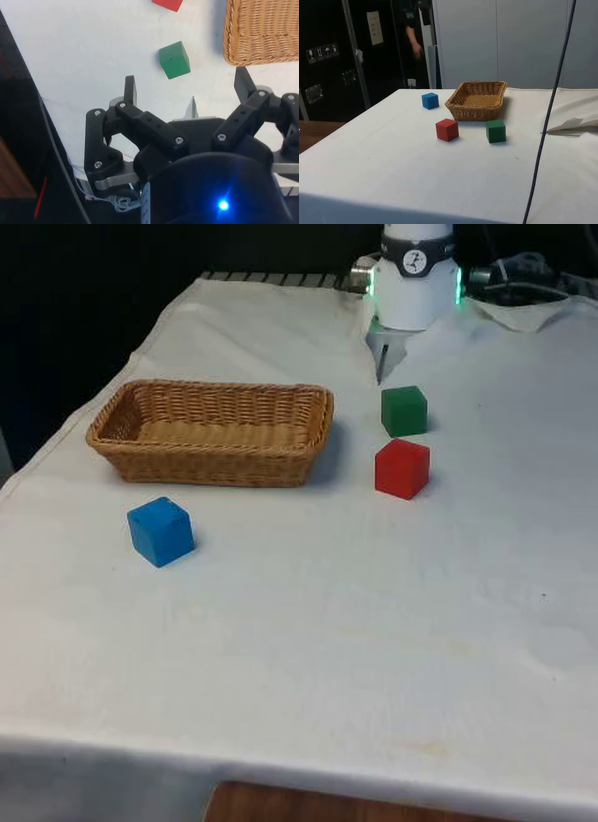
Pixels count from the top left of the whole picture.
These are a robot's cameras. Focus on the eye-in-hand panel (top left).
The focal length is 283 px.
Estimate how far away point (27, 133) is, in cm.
106.0
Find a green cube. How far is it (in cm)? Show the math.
Position in the image: (174, 60)
Opposite edges: (168, 46), (180, 75)
Apparent span = √((180 - 168)² + (75 - 46)²) = 31 px
Actual span ≈ 6.8 cm
Distance = focal length · actual span / apparent span = 283 · 6.8 / 31 = 62.1 cm
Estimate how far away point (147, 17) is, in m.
0.558
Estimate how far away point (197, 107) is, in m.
0.728
